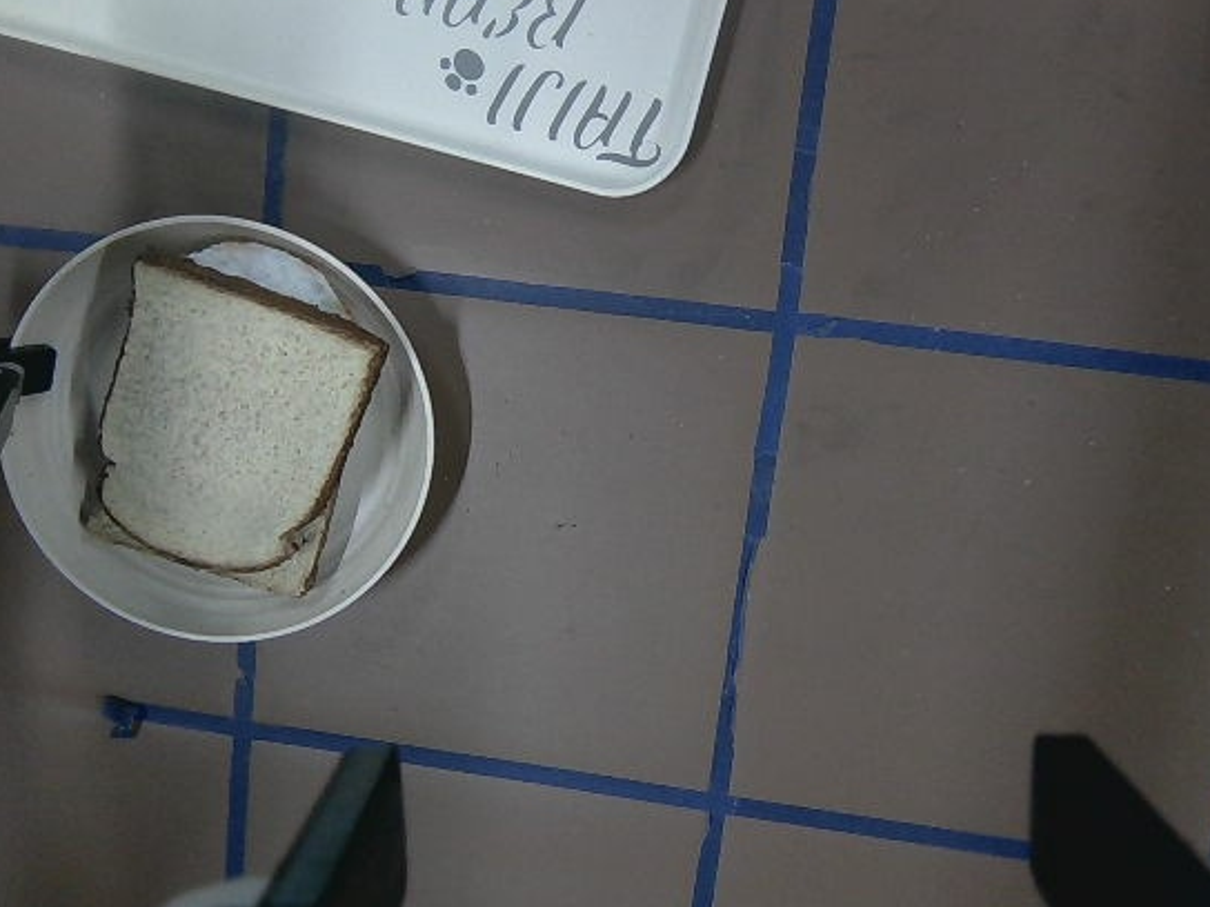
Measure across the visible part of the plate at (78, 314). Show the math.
Physical size: about 20.1 cm
Edges: (200, 640), (240, 221)
Size in pixels = sqrt((240 - 200)^2 + (640 - 221)^2) = 421 px
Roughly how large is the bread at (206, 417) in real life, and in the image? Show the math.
Physical size: about 11.3 cm
Edges: (111, 386), (343, 463)
Size in pixels = sqrt((343 - 111)^2 + (463 - 386)^2) = 244 px
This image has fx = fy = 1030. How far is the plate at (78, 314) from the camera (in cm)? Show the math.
Depth = focal length * physical size / size in pixels = 1030 * 20.1 / 421 = 49.2 cm
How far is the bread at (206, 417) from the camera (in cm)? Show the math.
Depth = focal length * physical size / size in pixels = 1030 * 11.3 / 244 = 47.7 cm
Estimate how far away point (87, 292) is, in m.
0.478
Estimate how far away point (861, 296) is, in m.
0.466
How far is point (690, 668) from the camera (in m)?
0.499
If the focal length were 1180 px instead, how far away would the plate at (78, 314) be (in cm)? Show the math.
Depth = focal length * physical size / size in pixels = 1180 * 20.1 / 421 = 56.3 cm
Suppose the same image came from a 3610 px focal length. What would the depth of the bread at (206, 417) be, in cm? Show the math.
Depth = focal length * physical size / size in pixels = 3610 * 11.3 / 244 = 167.2 cm
